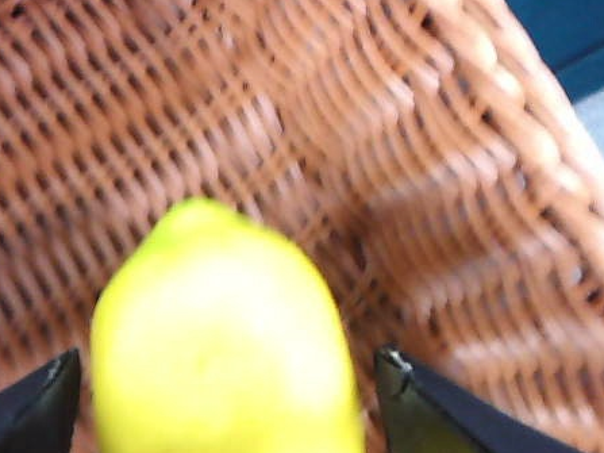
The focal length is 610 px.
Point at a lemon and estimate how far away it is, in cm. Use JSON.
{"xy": [230, 433], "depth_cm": 10.2}
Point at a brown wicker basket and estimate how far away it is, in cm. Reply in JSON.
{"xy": [14, 87], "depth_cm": 17.1}
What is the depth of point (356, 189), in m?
0.162
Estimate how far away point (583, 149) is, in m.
0.123
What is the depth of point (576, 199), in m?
0.122
